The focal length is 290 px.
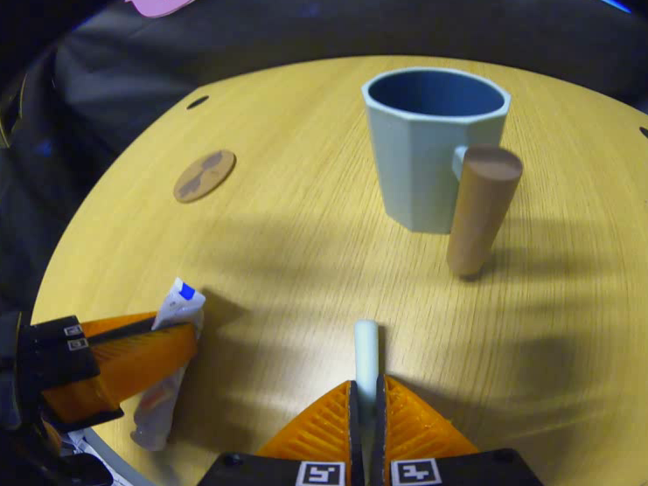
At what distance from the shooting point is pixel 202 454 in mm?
136

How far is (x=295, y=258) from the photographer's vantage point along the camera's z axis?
0.667 feet

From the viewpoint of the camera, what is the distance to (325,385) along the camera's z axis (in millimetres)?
147

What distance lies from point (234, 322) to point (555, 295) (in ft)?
0.732

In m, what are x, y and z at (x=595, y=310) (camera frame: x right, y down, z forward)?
(0.177, 0.046, 0.113)

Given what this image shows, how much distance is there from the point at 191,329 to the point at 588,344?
0.264 m

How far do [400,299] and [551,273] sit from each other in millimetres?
107

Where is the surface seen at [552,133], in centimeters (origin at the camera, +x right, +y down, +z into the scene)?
(23.4, -14.5, 20.3)

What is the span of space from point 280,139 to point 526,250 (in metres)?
0.277

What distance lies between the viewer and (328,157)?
0.842 feet

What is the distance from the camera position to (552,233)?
5.99 inches

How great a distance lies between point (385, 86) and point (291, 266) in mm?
149

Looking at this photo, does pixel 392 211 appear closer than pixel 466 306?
No

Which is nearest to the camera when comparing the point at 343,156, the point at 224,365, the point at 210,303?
the point at 224,365

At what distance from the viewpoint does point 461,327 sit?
0.142 metres

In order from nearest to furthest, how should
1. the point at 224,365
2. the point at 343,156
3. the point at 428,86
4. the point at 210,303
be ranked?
the point at 428,86 → the point at 224,365 → the point at 210,303 → the point at 343,156

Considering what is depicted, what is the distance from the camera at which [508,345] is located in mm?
126

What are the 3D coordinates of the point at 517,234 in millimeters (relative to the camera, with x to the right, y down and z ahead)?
(133, -10, 161)

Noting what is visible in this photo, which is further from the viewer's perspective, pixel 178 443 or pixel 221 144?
pixel 221 144

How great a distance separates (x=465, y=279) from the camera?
15.7cm

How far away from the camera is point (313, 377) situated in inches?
5.99

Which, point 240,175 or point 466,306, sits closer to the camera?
point 466,306

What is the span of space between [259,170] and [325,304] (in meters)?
0.179
